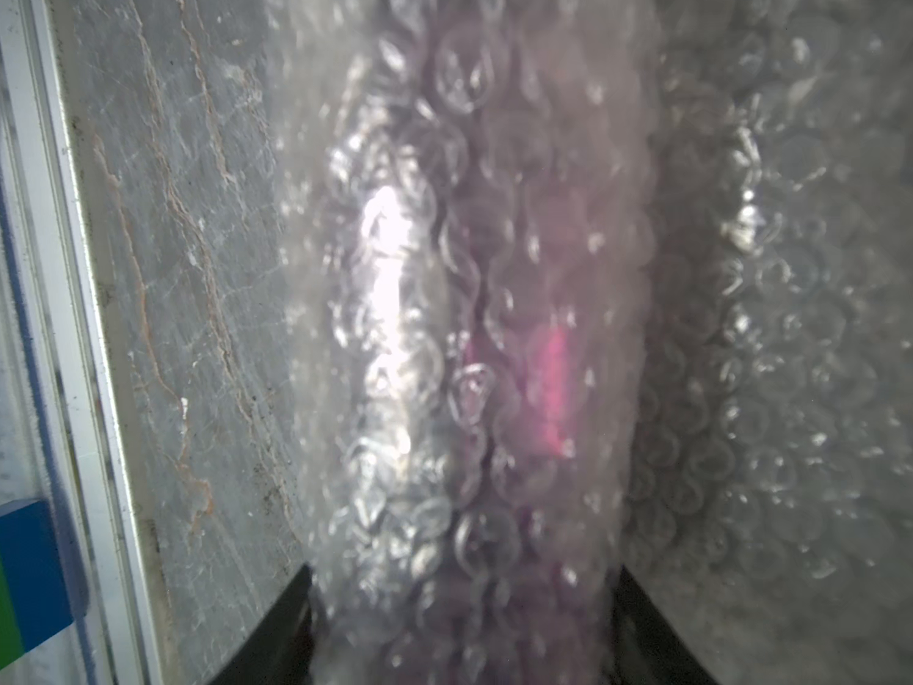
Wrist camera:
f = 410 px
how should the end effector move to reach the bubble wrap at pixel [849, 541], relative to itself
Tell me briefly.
Estimate: 83 mm to the right, 6 mm up and 1 mm back.
